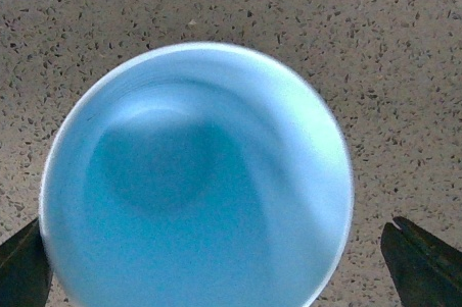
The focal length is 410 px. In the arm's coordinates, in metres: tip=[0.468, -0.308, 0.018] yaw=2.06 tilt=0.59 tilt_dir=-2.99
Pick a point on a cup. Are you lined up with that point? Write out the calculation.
Cup: at (197, 188)
Spot straight below the gripper: (160, 196)
Offset right in the picture ≈ 0.016 m
Offset up in the picture ≈ 0.004 m
Picture right, in the arm's axes = (cos(yaw), sin(yaw)) = (cos(2.06), sin(2.06)) = (-0.470, 0.883)
Picture up, in the arm's axes = (-sin(yaw), cos(yaw)) = (-0.883, -0.470)
Move = offset right × picture right + offset up × picture up = 0.016 × (-0.470, 0.883) + 0.004 × (-0.883, -0.470) = (-0.011, 0.012) m
Goal = tip + move = (0.468, -0.308) + (-0.011, 0.012) = (0.457, -0.296) m
Distance to move = √((-0.011)² + 0.012²) = 0.016 m
Lined up (within 0.02 m)? 0.016 < 0.02, so yes
